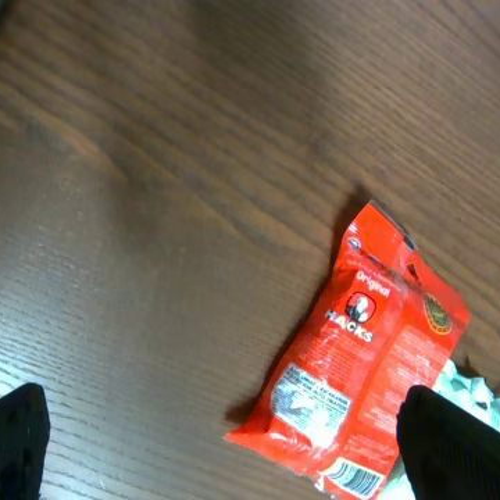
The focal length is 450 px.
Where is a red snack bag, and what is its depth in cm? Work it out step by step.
Position in the image: (385, 327)
Edge pixels: (298, 472), (422, 258)
Apparent size = √((422 - 298)² + (472 - 258)²) = 247 px
Real size ≈ 15.6 cm
Distance = focal length · real size / apparent size = 450 · 15.6 / 247 = 28.4 cm
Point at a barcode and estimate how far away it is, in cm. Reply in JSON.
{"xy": [350, 477], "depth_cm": 26.9}
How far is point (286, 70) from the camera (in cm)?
27.8
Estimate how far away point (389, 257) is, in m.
0.281
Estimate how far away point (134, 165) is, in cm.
25.5
